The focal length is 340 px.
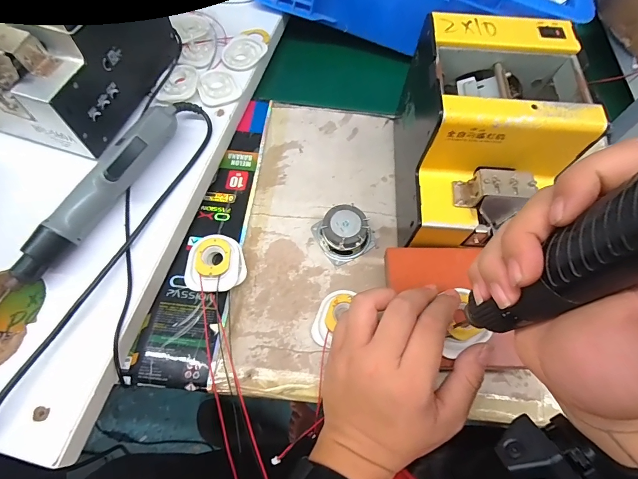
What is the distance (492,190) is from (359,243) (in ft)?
0.417

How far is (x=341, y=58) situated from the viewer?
51.9cm

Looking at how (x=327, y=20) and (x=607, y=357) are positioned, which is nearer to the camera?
(x=607, y=357)

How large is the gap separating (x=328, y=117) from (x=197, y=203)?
0.634ft

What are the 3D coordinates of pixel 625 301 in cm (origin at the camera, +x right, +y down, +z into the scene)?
(12.9, 2.6, 14.4)

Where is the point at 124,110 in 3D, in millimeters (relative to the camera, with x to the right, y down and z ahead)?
(-212, -140, 374)

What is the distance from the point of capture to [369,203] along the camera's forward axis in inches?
15.34

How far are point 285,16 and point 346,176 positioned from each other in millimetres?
274

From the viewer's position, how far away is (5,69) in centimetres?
29.3

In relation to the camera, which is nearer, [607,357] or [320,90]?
[607,357]

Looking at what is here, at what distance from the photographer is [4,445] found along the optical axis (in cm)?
25.0

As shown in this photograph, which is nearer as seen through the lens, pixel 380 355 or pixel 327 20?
pixel 380 355

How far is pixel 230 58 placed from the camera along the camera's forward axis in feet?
1.430

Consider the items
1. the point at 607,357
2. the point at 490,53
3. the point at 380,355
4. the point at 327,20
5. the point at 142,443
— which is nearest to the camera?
the point at 607,357

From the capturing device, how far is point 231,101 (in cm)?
40.6

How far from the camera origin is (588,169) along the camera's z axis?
150 millimetres

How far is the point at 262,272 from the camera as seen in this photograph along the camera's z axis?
1.148 feet

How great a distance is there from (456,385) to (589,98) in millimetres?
247

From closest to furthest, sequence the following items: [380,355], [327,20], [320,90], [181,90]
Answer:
1. [380,355]
2. [181,90]
3. [327,20]
4. [320,90]

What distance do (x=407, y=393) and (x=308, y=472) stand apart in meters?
0.089

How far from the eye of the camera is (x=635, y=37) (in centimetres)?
44.8

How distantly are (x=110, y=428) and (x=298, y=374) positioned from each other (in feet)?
2.903

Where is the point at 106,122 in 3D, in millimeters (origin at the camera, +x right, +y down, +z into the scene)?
(-220, -121, 356)
